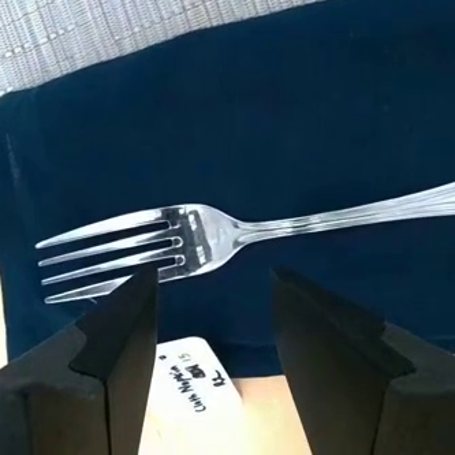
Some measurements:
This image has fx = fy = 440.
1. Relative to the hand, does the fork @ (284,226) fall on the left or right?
right
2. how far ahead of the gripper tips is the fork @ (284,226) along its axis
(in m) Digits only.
0.053
